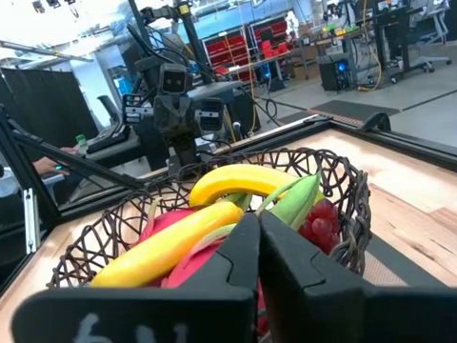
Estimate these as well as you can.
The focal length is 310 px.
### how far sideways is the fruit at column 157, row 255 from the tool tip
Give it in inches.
left by 3.1 inches

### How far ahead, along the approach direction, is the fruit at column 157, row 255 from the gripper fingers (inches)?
roughly 5.8 inches

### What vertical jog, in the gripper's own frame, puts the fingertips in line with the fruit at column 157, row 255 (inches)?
down by 4.7 inches

